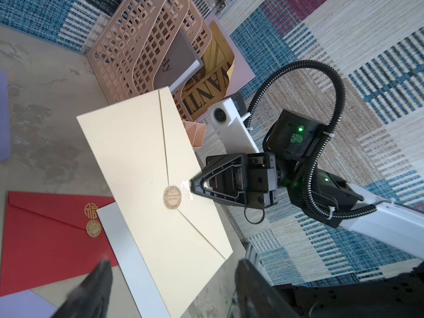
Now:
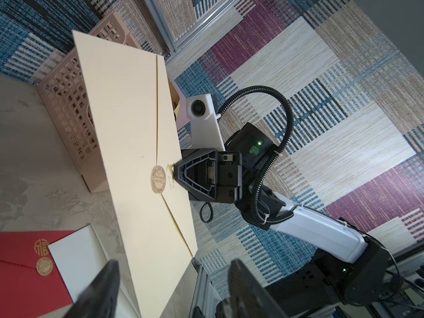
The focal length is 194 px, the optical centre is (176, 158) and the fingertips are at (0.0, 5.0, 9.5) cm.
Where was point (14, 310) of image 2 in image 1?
[66, 265]
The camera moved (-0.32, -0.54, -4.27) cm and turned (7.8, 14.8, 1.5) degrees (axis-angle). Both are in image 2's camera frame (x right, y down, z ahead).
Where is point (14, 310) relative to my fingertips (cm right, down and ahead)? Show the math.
In image 1: (66, 265)
Lens distortion: small
With the camera's turn undone = (66, 265) rotated by (-7.8, -14.8, -1.5) degrees = (-28, 338)
Parallax in x = -28 − 14 = -42 px
Pixels from centre = -28 − 176 = -204 px
Depth = (focal length × move right − pixels from centre × move ahead) ÷ parallax = (194 × (-0.32) − (-204) × (-4.27)) ÷ (-42) = (-62.08 − 871.08) ÷ (-42) = -933.16 ÷ (-42) = 22.2 cm
Right of the camera ≈ -18.6 cm
Down from the camera ≈ 16.4 cm
Offset = (right, down, depth) − fingertips = (-18.6, 16.4, 22.2) − (0.0, 5.0, 9.5) = (-18.6, 11.4, 12.7) cm
Between the fingers? no
